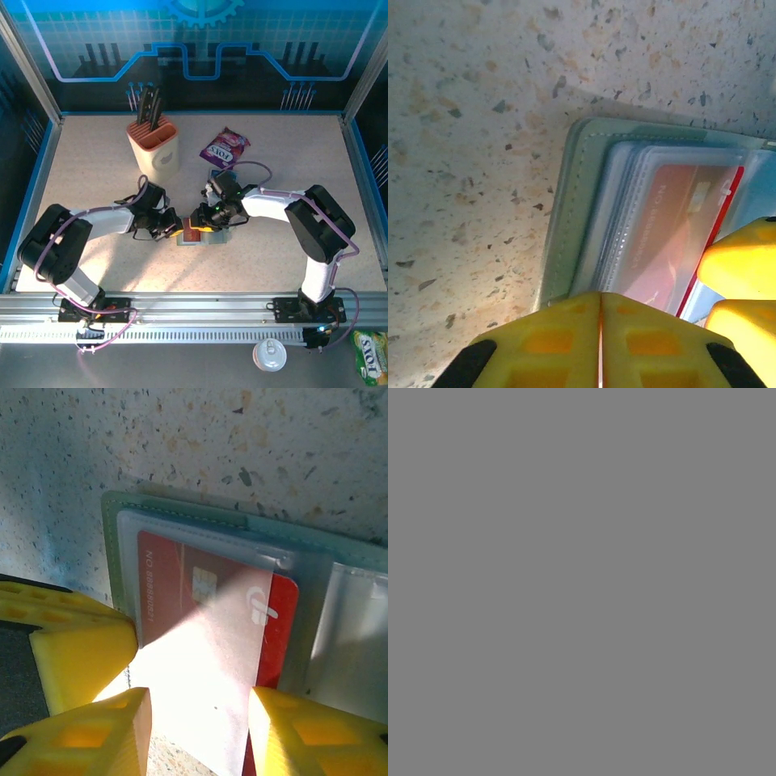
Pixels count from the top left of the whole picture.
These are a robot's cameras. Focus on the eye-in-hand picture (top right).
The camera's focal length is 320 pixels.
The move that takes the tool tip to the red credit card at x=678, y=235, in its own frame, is 3 cm to the right, 1 cm up and 2 cm forward.
